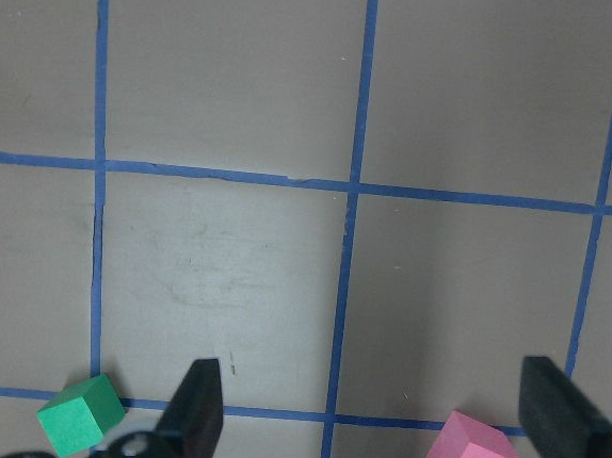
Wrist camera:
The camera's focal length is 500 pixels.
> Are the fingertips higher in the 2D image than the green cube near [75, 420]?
Yes.
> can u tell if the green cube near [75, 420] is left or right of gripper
For the green cube near [75, 420], it's left.
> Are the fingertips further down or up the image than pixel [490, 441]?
In the image, the fingertips appear further up.
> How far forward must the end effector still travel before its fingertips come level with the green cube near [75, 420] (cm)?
I'd say 25.4 cm.
